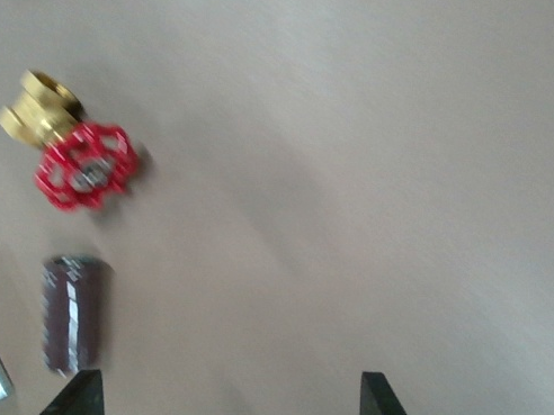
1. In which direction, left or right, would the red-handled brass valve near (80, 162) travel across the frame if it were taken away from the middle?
Left
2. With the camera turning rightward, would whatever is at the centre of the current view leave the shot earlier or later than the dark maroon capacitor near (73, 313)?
Later
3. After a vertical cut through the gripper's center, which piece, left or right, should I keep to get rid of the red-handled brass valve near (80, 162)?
Right
